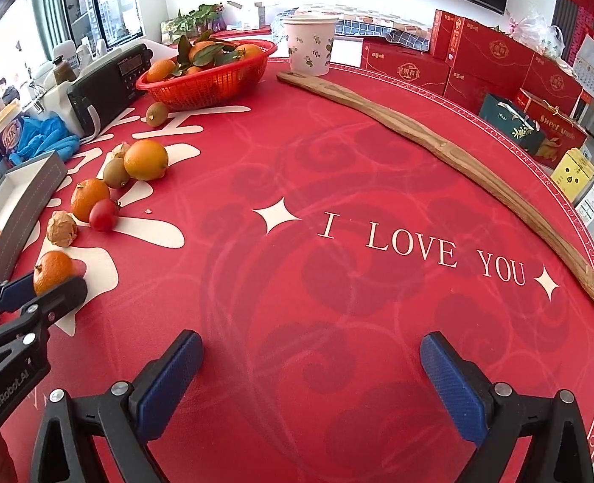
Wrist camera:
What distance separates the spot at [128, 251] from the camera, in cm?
14.4 centimetres.
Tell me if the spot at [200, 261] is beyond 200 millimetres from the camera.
No.
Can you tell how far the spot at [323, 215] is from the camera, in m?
Roughly 0.152 metres.
